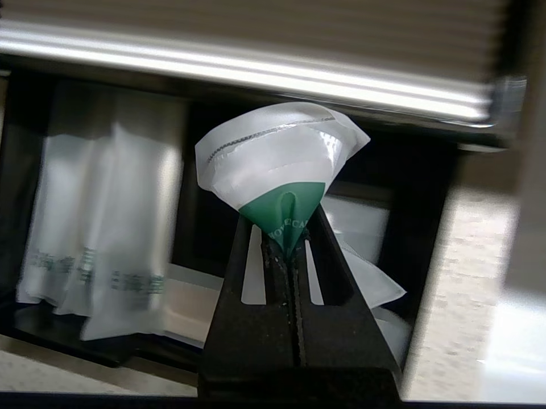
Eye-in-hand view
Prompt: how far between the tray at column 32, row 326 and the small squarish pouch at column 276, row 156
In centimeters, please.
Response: around 15.0 centimetres

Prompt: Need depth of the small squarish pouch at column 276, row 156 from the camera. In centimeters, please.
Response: around 11.4 centimetres

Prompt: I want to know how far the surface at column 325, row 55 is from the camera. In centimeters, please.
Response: around 13.6 centimetres

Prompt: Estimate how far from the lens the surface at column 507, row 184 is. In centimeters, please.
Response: around 19.4 centimetres

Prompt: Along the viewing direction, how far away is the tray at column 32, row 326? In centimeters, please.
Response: around 17.0 centimetres

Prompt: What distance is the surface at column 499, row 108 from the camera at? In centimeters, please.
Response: around 13.0 centimetres

